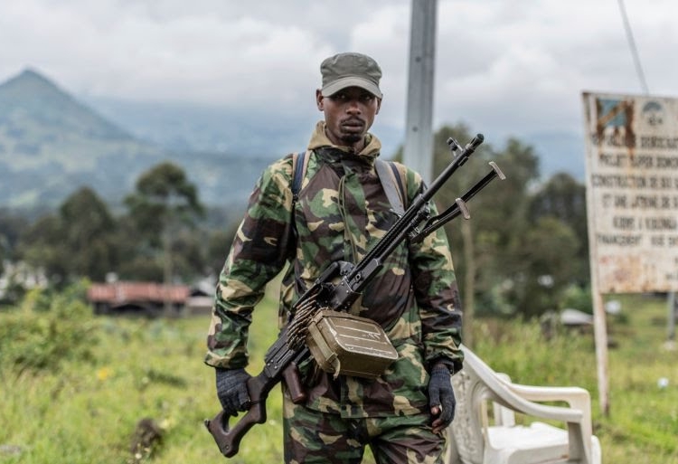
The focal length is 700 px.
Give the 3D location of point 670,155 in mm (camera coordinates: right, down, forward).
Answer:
(2865, -665, 6059)

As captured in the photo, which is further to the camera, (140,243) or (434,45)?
(140,243)

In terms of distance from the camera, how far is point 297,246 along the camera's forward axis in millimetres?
2521

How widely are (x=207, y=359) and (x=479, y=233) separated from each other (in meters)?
26.7

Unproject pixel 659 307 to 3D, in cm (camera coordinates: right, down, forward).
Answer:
(1901, 445, 4156)

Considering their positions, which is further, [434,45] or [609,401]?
[609,401]

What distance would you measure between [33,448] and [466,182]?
22.1 meters

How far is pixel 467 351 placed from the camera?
3195 mm

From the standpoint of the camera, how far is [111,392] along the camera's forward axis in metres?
5.90

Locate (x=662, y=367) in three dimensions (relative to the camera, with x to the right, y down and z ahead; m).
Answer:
(3.82, 1.60, 8.27)

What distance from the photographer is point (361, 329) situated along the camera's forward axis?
2.21m

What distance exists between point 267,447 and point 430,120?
2.38 metres

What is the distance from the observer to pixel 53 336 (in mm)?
7547

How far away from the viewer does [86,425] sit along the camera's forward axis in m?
4.79

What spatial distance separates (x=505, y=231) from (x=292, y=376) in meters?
29.4

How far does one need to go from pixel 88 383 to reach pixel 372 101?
15.6 feet

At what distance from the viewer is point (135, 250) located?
5619 centimetres

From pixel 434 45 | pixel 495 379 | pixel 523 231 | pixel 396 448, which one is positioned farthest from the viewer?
pixel 523 231

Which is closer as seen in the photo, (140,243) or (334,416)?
(334,416)

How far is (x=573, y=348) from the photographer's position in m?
6.91

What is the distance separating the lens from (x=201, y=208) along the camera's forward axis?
4850cm

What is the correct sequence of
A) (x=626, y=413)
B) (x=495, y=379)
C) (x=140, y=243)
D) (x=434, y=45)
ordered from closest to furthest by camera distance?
(x=495, y=379)
(x=434, y=45)
(x=626, y=413)
(x=140, y=243)

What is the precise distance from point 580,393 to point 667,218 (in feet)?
10.6
